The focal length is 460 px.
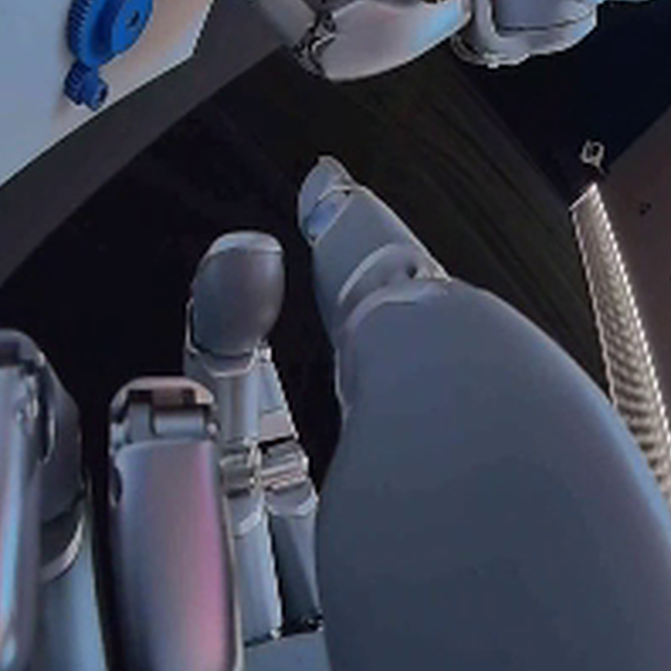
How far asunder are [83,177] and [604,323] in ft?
8.031

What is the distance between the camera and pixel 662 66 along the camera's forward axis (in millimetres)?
2277

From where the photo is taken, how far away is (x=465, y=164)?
201.0 cm

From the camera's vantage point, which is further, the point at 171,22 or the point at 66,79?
the point at 171,22

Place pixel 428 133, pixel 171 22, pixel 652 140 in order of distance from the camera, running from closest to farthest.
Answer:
pixel 171 22
pixel 428 133
pixel 652 140

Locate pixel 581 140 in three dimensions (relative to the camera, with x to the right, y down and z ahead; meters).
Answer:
(1.596, -1.041, 2.631)

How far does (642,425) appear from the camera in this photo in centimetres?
166.3

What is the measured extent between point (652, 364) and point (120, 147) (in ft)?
7.052

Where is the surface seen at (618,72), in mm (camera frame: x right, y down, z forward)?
(1777, -1363, 2388)

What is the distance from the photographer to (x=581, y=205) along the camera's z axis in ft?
9.019

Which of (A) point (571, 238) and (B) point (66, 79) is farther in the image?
(A) point (571, 238)

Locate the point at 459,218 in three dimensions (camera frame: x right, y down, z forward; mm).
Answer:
(482, -370, 1727)

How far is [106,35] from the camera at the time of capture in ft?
0.679

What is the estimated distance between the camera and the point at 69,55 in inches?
8.30

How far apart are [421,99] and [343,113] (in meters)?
0.692

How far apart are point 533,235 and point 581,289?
418 mm

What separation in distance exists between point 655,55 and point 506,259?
5.913 feet

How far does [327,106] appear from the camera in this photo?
57.19 inches

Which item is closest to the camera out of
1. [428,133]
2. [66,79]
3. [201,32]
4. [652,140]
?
[66,79]

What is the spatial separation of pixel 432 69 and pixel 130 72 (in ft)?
7.795

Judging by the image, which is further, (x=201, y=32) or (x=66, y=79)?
(x=201, y=32)

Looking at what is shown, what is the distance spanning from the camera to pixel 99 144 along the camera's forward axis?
32.8cm

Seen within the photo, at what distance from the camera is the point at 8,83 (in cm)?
17.6
